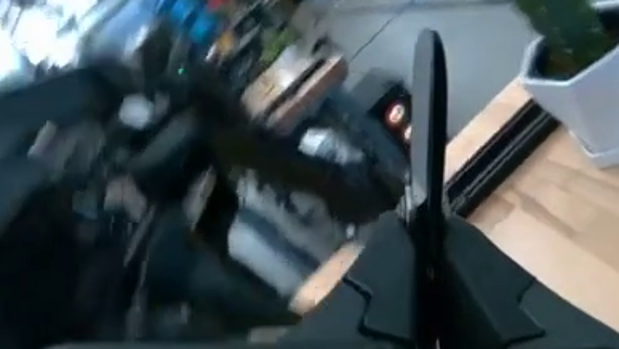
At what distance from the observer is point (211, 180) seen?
27.4cm

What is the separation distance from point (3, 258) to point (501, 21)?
345.3 cm

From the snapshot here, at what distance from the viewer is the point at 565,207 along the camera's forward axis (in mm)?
565

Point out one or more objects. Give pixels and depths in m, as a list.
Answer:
- shears (424, 168): 0.097 m

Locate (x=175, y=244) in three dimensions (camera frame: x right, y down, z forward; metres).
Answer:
(-0.054, 0.028, 0.224)

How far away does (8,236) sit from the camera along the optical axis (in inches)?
7.38

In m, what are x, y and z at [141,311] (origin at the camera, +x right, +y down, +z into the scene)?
(-0.065, 0.054, 0.218)

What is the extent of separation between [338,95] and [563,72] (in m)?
1.68

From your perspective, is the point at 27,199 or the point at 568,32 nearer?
the point at 27,199

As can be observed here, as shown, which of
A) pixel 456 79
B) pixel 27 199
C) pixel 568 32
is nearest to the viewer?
pixel 27 199

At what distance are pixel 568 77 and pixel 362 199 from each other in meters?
0.27

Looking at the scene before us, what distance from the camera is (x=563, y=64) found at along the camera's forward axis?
1.703 feet

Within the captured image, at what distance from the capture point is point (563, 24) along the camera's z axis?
1.588 feet

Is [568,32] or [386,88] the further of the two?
[386,88]

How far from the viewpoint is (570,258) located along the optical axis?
1.678ft

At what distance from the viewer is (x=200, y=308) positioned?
223mm

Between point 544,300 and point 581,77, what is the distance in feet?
1.59

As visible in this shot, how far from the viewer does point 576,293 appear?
1.568 feet
